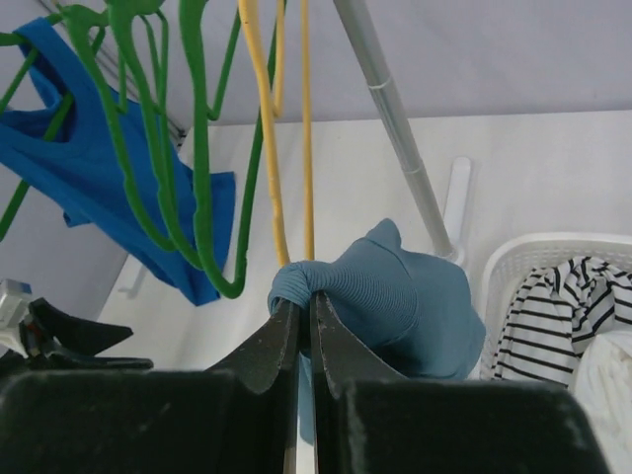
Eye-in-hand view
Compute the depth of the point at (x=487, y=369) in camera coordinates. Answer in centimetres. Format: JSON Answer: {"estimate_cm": 49.5}
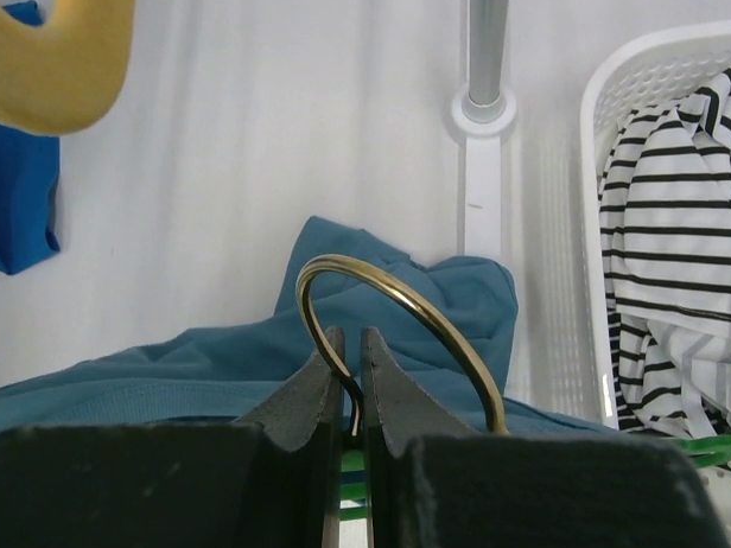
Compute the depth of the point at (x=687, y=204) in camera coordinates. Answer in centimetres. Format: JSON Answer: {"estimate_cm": 31.6}
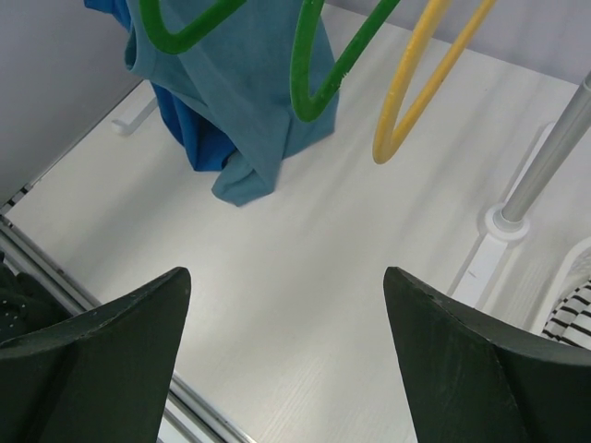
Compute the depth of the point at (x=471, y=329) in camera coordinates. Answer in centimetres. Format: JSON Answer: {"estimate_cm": 8.5}
